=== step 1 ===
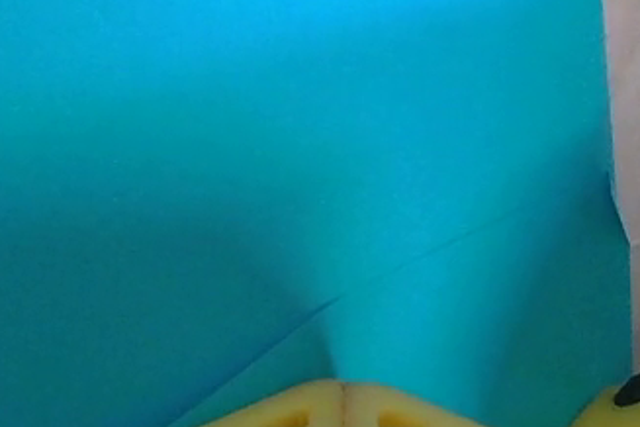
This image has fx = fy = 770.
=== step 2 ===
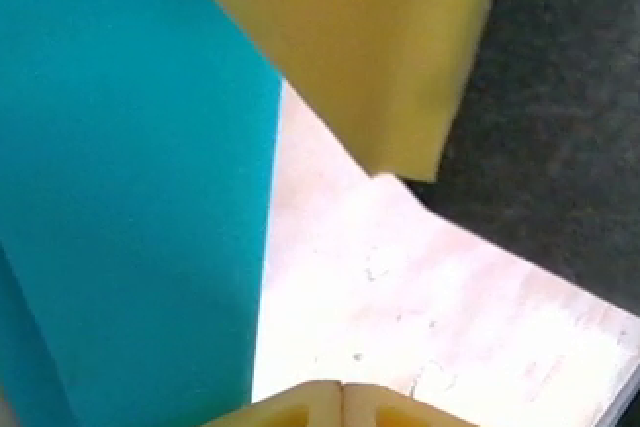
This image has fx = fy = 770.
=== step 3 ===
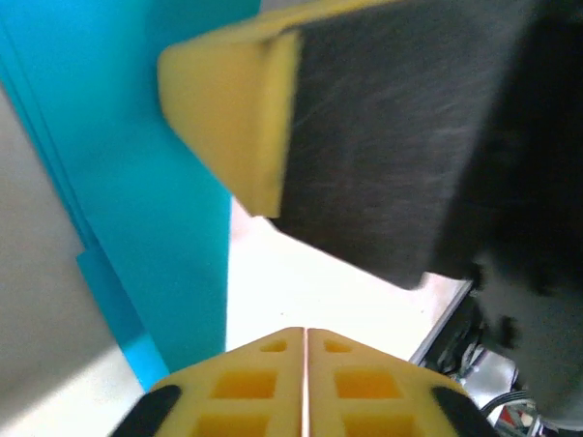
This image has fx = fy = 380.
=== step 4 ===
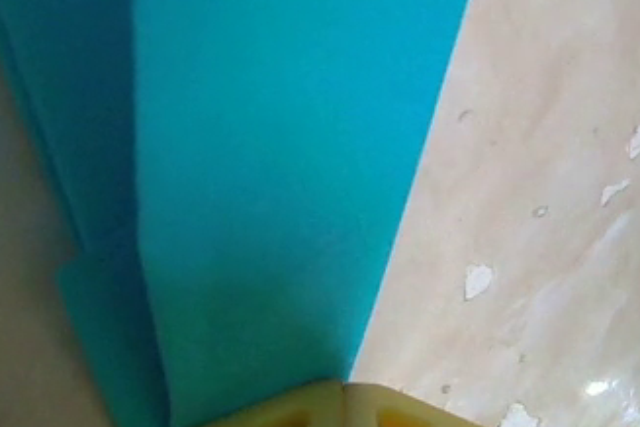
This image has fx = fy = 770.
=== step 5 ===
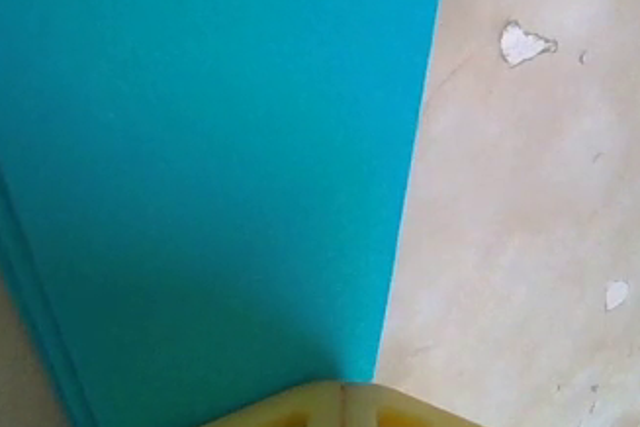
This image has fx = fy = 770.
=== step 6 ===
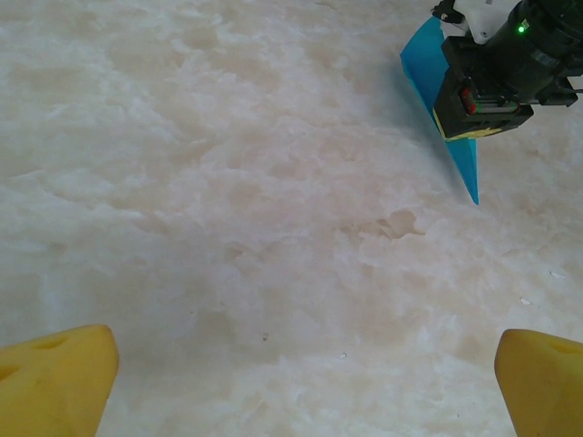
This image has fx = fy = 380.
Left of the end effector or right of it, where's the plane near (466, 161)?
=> right
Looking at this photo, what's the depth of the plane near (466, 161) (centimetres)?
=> 36.2 cm
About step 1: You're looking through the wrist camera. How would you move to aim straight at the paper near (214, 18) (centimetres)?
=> 1.3 cm to the left; 4.8 cm up
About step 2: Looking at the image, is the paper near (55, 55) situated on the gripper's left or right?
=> left
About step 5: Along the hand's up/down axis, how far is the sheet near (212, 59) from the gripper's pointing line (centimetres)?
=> 4.8 cm up
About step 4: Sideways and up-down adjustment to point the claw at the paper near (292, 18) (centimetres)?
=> 0.5 cm to the left; 5.2 cm up
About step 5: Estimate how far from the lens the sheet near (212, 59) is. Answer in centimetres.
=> 7.0 cm
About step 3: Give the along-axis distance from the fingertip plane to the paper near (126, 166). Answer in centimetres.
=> 1.0 cm
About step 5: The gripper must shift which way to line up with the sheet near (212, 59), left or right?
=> left
